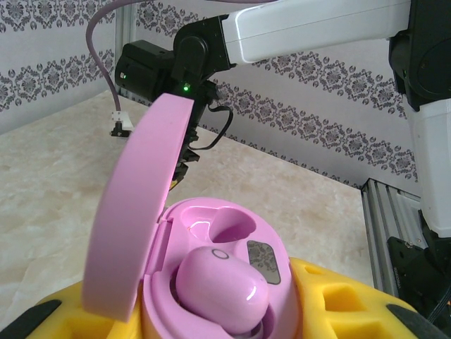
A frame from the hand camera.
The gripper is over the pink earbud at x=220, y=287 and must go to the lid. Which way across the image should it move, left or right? left
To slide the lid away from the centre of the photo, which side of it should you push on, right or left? right
